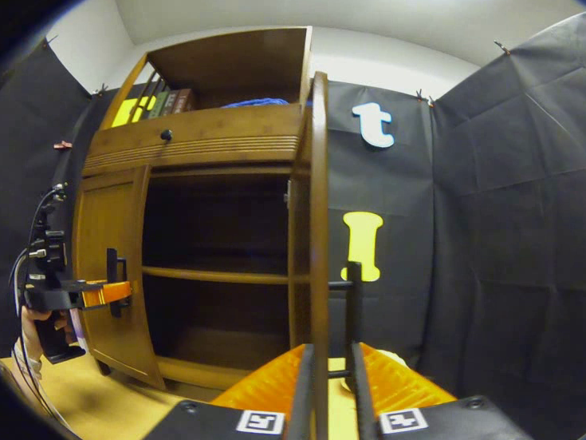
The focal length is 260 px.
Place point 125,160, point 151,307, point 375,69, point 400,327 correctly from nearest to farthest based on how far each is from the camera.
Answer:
point 125,160 → point 151,307 → point 400,327 → point 375,69

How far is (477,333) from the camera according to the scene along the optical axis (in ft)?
2.211

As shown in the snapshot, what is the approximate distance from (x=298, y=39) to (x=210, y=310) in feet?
3.501

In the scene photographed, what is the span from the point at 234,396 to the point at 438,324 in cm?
114.4

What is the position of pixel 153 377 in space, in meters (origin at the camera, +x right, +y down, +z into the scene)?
(-0.270, 0.314, 0.331)

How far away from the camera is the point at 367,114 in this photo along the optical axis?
43.72 inches

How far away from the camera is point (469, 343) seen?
2.300 feet

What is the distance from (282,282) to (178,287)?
58.3cm

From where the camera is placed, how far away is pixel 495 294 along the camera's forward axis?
0.637 meters

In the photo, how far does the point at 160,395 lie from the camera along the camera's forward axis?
46.8 cm

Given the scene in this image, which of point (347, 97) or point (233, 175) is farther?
point (347, 97)

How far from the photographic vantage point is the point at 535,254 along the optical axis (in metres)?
0.496

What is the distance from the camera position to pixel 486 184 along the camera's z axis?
729mm

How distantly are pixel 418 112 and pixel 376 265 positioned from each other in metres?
0.934

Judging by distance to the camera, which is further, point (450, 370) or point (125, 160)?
point (450, 370)

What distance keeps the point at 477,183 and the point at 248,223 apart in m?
0.863

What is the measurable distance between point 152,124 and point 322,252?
1.893ft

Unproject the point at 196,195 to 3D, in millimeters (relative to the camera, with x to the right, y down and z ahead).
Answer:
(-299, -87, 749)

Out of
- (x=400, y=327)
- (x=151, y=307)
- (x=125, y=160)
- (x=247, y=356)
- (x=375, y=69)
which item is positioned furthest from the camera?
(x=375, y=69)

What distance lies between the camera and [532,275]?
1.629 feet

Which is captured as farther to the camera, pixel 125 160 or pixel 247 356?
pixel 247 356

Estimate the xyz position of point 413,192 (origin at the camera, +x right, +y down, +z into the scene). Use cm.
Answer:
(54.1, -14.9, 105.9)

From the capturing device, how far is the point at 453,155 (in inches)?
36.58
